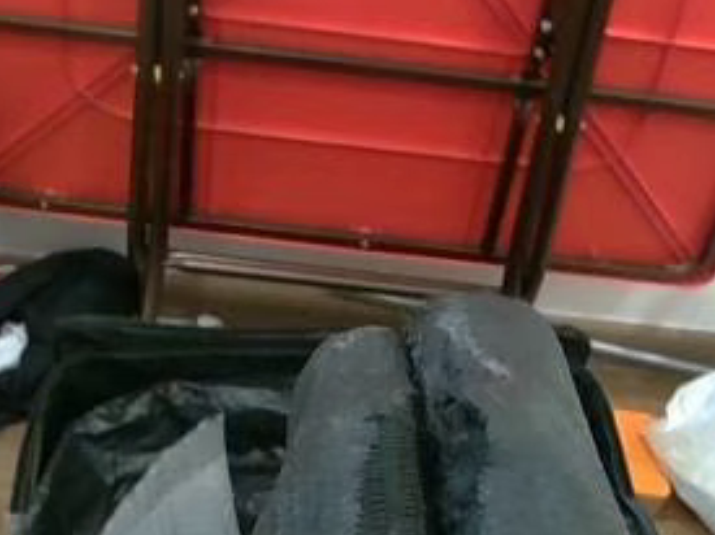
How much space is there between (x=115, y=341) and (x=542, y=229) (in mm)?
446

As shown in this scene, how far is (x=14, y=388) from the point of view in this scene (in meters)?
1.168

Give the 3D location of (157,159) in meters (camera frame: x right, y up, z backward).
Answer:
(-0.198, 0.109, -1.042)

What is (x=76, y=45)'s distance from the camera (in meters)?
1.040

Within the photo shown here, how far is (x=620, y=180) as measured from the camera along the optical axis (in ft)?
3.706

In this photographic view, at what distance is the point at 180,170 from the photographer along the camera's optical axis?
1.108m

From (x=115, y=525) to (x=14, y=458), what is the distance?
45.7 cm

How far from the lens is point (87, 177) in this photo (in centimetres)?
113.6

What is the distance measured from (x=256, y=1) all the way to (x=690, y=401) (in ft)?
2.081

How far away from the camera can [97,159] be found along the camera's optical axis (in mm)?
1120

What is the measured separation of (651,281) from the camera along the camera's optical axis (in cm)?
119.0

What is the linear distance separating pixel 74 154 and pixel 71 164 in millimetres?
13

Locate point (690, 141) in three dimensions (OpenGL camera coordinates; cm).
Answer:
(35.0, 13.4, -110.0)

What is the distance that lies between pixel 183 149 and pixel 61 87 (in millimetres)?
139

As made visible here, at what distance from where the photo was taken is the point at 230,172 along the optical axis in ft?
3.699

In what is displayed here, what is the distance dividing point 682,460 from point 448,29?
1.748 feet

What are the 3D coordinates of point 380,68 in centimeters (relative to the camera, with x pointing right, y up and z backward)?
(2.4, 20.0, -104.3)

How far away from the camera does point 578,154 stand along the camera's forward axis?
110.9 cm
